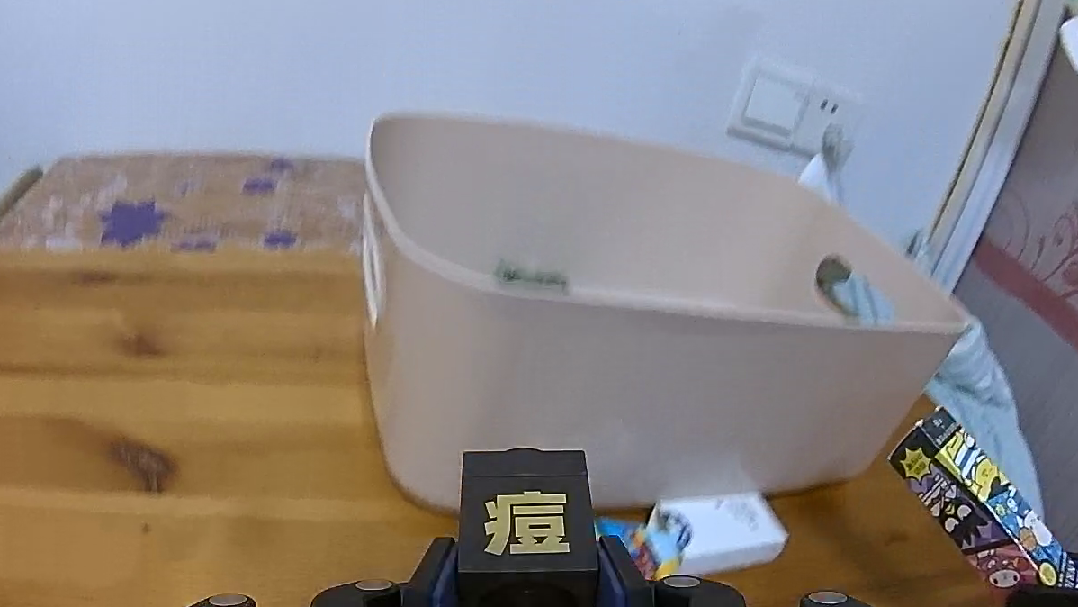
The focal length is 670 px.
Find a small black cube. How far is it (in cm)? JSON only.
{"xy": [527, 552], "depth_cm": 13.3}
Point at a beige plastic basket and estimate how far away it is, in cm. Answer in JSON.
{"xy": [652, 325], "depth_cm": 21.7}
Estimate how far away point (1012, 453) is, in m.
0.58
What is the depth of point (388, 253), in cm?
22.1
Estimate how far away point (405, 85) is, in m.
0.56
